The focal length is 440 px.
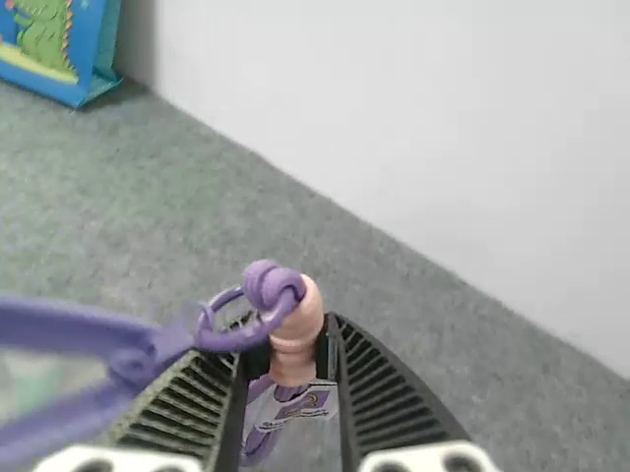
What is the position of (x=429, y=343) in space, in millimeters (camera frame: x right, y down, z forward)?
(94, 96, 396)

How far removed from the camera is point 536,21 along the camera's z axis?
37.8cm

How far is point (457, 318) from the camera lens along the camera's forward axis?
42.9 centimetres

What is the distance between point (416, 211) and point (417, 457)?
44.2cm

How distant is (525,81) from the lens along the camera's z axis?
0.405m

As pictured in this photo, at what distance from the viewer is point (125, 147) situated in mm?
468

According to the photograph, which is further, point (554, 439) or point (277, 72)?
point (277, 72)

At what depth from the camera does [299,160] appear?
535 millimetres

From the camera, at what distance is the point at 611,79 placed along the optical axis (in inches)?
14.72

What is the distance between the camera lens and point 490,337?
42.3 cm

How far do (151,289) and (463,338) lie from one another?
0.911ft

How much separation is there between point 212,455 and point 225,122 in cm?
49.7

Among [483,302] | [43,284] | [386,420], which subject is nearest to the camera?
[386,420]

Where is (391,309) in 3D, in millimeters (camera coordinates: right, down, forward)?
(62, 68, 412)

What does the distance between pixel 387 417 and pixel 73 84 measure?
0.546 m

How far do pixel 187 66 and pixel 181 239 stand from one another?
27.1 cm

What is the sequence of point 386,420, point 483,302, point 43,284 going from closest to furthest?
point 386,420 < point 43,284 < point 483,302

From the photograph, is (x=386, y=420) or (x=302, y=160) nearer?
(x=386, y=420)

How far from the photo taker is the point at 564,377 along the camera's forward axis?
16.40 inches

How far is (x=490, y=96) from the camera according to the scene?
0.423 metres

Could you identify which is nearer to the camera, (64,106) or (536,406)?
(536,406)

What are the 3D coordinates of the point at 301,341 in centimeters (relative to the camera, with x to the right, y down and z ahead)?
(-0.6, 2.8, 11.9)

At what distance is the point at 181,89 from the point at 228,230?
23.8 cm
